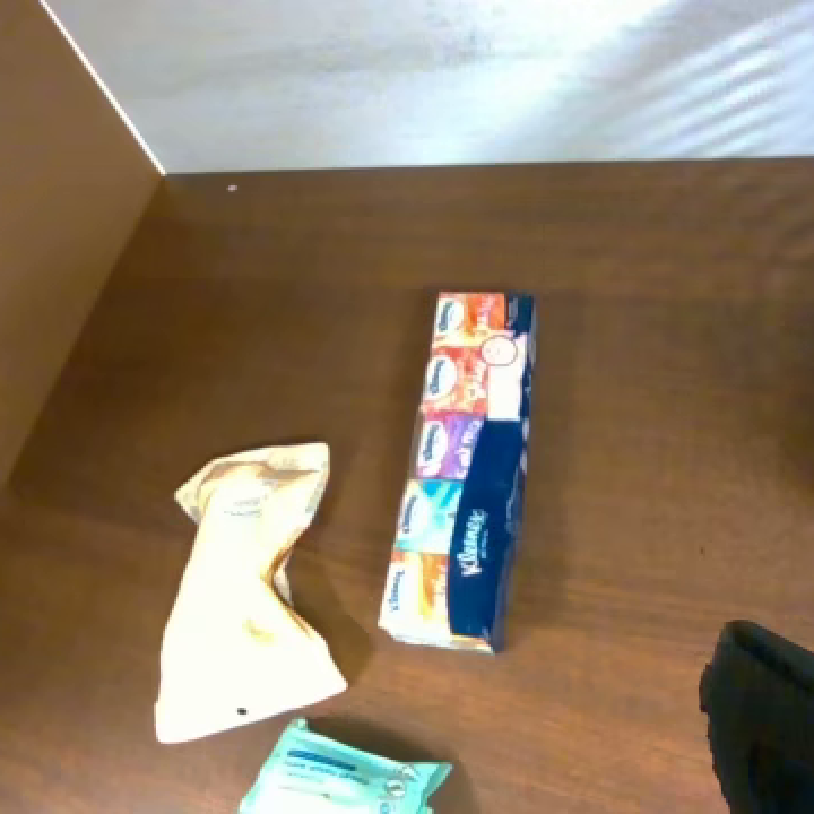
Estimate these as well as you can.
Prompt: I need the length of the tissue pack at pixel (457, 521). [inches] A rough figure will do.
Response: Approximately 10 in.

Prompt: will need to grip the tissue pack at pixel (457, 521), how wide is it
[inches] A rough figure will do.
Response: 3 in or so.

